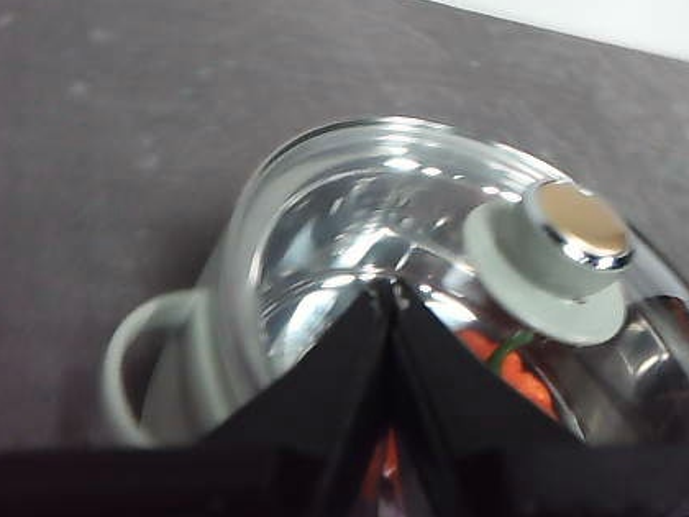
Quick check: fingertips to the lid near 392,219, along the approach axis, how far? 9.1 inches from the fingertips.
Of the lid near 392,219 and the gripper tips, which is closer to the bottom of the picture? The gripper tips are nearer the bottom of the picture than the lid near 392,219.
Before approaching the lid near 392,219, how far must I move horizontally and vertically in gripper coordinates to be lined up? The gripper should go 0.1 inches right and 3.7 inches down.
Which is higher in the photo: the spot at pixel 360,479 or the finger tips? The finger tips are higher in the photo.
